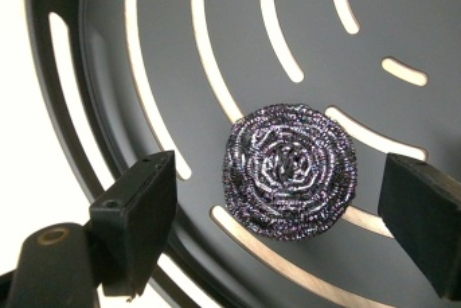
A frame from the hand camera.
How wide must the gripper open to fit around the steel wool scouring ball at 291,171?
5.4 cm
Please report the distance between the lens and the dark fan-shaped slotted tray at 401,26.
15.5 cm
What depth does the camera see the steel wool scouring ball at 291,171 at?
11.4 cm
